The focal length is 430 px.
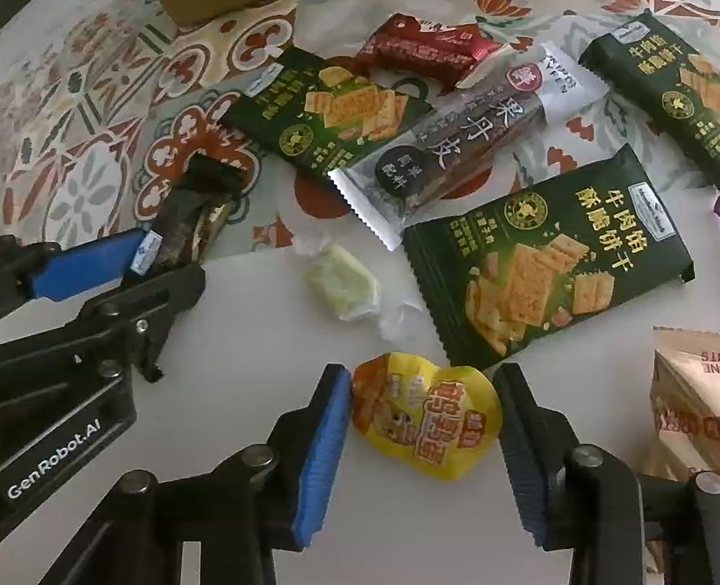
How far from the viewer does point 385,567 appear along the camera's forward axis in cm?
11.9

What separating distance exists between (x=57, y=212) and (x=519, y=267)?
0.833ft

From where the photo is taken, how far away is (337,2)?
18.7 centimetres

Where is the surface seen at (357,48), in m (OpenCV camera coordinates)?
(-0.004, -0.111, 0.173)

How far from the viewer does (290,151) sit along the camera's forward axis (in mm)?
154

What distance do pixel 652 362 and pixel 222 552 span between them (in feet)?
0.415

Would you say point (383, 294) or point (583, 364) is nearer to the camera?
point (583, 364)

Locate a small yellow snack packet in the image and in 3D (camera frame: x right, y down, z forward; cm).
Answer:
(423,421), at (1.6, 3.5, 11.1)

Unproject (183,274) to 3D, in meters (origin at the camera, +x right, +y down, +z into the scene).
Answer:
(-0.066, -0.006, 0.150)

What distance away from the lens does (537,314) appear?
115 mm

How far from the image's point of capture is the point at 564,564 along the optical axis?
0.103 metres

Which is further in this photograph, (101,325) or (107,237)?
(107,237)

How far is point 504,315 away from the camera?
0.389ft

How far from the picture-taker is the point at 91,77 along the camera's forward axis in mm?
246

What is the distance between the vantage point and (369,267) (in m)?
0.144

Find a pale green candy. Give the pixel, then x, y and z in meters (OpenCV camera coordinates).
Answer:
(344, 283), at (-0.005, -0.003, 0.136)

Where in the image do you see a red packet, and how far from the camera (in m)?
(423, 44), 0.142 m

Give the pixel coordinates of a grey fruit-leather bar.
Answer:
[458,144]

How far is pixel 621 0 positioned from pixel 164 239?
237mm

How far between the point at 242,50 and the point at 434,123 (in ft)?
0.429

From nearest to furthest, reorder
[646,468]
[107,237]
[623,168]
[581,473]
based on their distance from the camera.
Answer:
1. [581,473]
2. [646,468]
3. [623,168]
4. [107,237]
